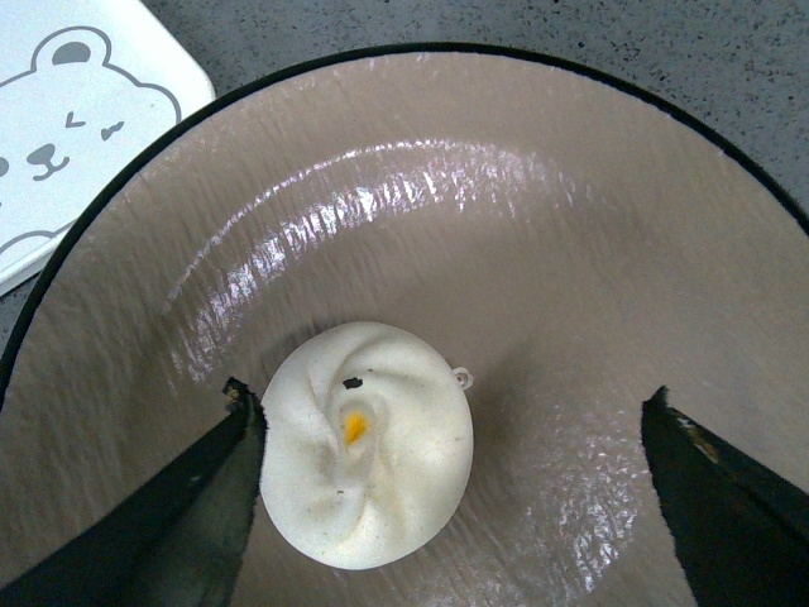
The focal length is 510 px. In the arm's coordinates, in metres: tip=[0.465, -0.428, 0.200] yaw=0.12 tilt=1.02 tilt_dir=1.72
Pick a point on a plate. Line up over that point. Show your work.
Plate: pixel (504, 226)
Where the gripper would land: (443, 443)
Gap right in the picture ≈ 0.022 m
Gap up in the picture ≈ 0.070 m
Picture right, in the arm's axes = (cos(yaw), sin(yaw)) = (cos(0.12), sin(0.12)) = (0.993, 0.120)
Picture up, in the arm's axes = (-sin(yaw), cos(yaw)) = (-0.120, 0.993)
Move = gap right × picture right + gap up × picture up = 0.022 × (0.993, 0.120) + 0.070 × (-0.120, 0.993) = (0.013, 0.072) m
Target = tip + move = (0.465, -0.428) + (0.013, 0.072) = (0.478, -0.356) m
Distance to move = √(0.013² + 0.072²) = 0.073 m
Lined up before the move (within 0.02 m)? 0.073 ≥ 0.02, so no
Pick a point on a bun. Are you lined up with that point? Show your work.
Bun: pixel (368, 463)
Where the gripper would land: (443, 443)
Gap right in the picture ≈ -0.018 m
Gap up in the picture ≈ -0.005 m
Picture right, in the arm's axes = (cos(yaw), sin(yaw)) = (cos(0.12), sin(0.12)) = (0.993, 0.120)
Picture up, in the arm's axes = (-sin(yaw), cos(yaw)) = (-0.120, 0.993)
Move = gap right × picture right + gap up × picture up = -0.018 × (0.993, 0.120) + (-0.005) × (-0.120, 0.993) = (-0.017, -0.007) m
Target = tip + move = (0.465, -0.428) + (-0.017, -0.007) = (0.448, -0.435) m
Distance to move = √((-0.017)² + (-0.007)²) = 0.018 m
Lined up (within 0.02 m)? 0.018 < 0.02, so yes
